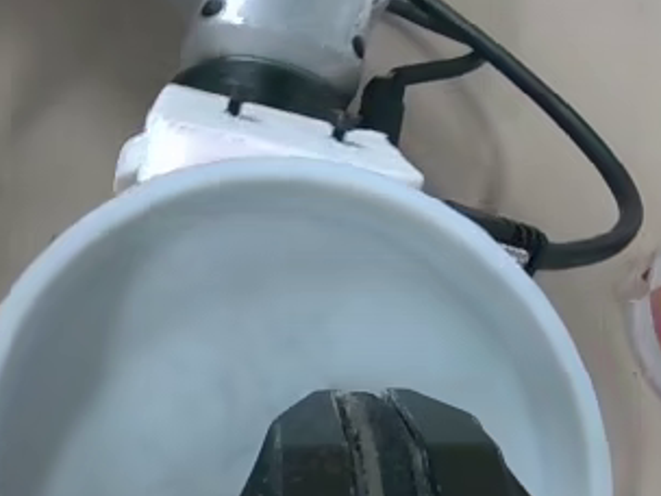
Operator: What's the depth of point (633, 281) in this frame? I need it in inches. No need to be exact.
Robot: 11 inches
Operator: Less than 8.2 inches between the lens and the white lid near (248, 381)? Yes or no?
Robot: yes
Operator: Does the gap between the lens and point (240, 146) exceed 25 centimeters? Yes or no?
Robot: no
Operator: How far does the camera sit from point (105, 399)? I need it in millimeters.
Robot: 98 millimeters
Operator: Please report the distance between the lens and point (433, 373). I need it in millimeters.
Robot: 108 millimeters
